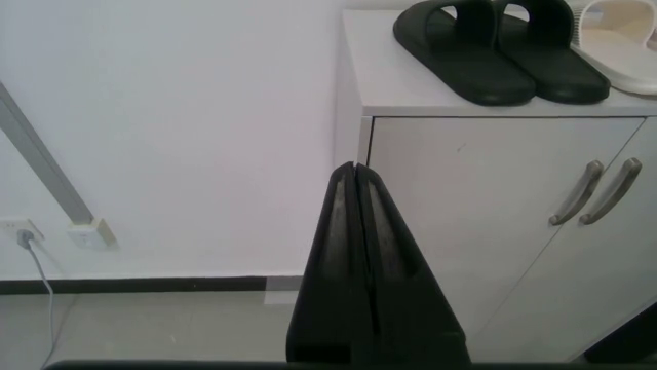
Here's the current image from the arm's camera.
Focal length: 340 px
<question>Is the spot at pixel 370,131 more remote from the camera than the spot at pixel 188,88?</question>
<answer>no</answer>
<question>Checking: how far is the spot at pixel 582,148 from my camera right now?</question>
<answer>0.283 m</answer>
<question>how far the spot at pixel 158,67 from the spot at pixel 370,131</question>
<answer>0.376 m</answer>
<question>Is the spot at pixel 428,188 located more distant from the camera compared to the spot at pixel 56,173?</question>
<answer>no</answer>
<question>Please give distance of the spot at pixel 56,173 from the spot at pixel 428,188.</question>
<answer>0.632 m</answer>
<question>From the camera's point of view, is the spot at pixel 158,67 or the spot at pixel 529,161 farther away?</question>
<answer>the spot at pixel 158,67</answer>
